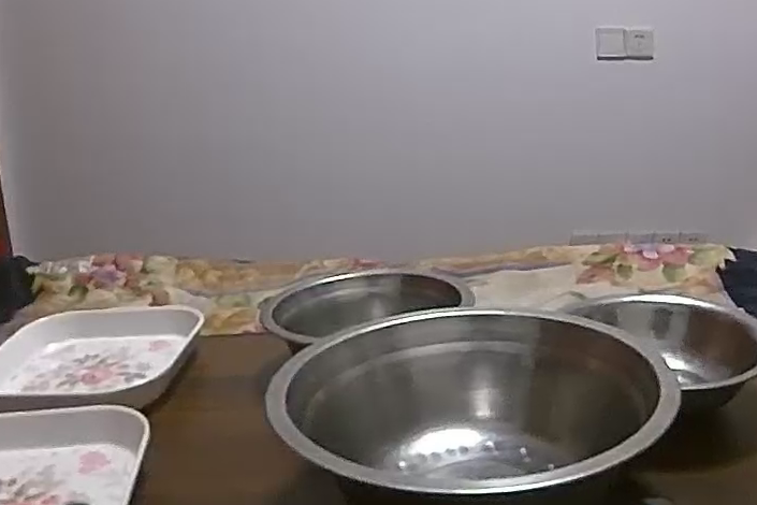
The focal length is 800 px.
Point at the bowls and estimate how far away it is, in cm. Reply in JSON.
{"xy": [480, 414], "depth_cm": 38.5}
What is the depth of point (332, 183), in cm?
221.4
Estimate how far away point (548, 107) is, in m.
2.092
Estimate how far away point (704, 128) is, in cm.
205.7
